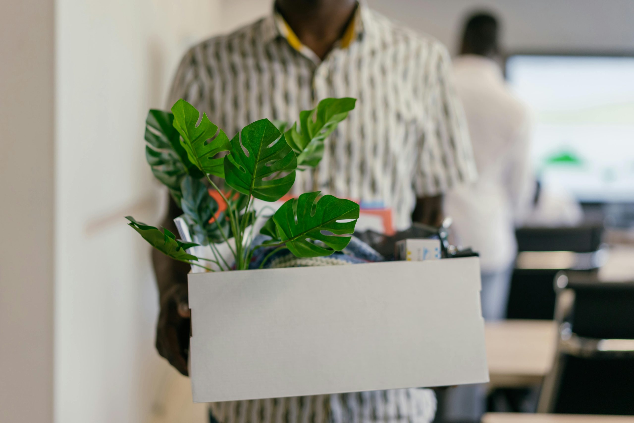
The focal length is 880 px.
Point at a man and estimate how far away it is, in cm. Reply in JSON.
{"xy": [493, 163], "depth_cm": 328.2}
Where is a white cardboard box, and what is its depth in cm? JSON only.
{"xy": [336, 328], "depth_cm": 119.7}
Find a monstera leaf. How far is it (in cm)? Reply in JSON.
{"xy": [167, 152], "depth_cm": 132.6}
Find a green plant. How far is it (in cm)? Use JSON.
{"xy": [245, 183], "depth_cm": 117.0}
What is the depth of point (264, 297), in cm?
118.5
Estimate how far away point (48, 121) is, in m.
1.738
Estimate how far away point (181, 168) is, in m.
1.324
